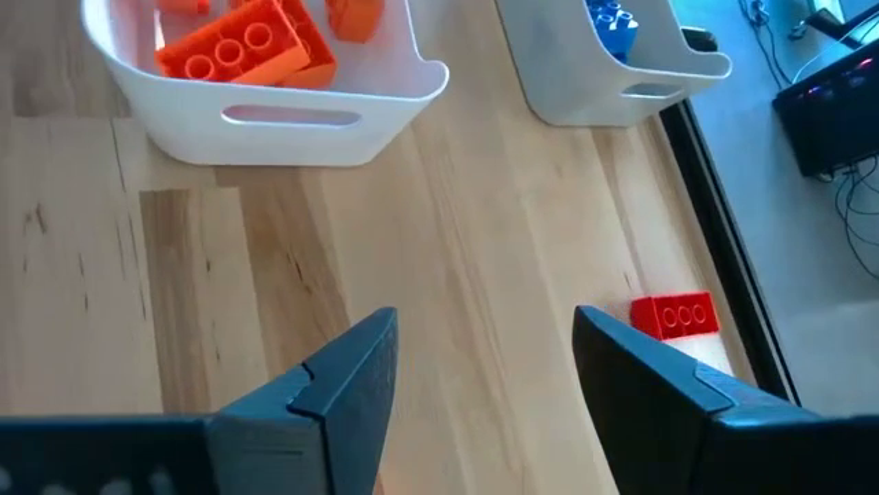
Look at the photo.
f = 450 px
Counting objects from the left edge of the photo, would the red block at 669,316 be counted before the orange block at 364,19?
no
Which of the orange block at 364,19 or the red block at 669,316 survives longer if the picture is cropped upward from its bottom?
the orange block
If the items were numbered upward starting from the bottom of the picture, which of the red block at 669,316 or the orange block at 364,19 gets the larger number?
the orange block
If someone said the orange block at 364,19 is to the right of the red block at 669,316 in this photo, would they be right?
no
